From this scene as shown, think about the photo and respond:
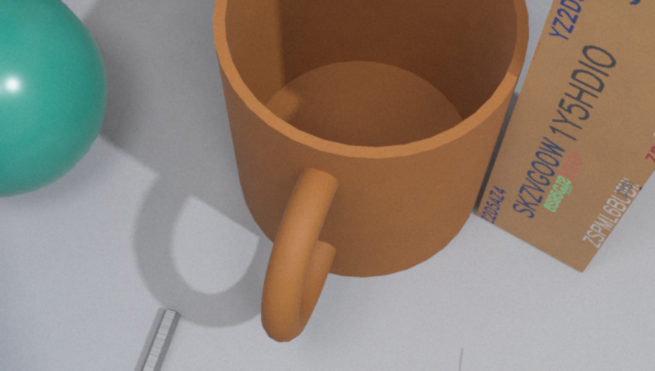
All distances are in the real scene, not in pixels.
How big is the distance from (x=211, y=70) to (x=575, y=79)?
150mm

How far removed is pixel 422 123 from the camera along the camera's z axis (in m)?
0.328

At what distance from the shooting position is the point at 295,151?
0.789ft

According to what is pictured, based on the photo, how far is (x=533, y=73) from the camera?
9.34 inches

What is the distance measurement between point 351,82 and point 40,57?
0.352 feet

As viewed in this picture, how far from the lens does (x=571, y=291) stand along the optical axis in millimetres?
307

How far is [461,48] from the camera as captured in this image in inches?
11.89

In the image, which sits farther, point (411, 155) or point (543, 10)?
point (543, 10)

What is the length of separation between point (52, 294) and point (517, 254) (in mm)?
147

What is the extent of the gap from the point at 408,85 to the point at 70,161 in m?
0.115

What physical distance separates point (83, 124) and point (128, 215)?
4.1 cm

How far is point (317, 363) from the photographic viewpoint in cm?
29.7

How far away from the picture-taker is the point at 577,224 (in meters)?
0.286

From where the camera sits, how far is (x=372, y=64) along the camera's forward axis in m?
0.338

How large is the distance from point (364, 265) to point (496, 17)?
8.4cm

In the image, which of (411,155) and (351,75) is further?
(351,75)

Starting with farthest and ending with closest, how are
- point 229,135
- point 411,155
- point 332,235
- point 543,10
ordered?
1. point 543,10
2. point 229,135
3. point 332,235
4. point 411,155

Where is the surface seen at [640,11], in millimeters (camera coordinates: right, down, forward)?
(64, -35, 199)

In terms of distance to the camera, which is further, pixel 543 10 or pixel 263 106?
pixel 543 10

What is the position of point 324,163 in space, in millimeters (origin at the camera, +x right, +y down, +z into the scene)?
(-1, -5, 240)

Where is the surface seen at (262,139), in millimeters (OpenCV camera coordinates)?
(-17, -12, 248)

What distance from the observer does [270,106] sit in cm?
33.1

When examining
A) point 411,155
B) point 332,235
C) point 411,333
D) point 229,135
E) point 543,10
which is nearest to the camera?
point 411,155
